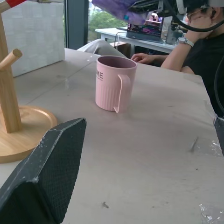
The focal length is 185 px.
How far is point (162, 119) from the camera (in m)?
0.383
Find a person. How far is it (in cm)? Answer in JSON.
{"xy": [204, 50], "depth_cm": 82.0}
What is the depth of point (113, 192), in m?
0.224
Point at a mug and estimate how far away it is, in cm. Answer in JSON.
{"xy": [115, 83], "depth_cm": 33.9}
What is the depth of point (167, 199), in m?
0.226
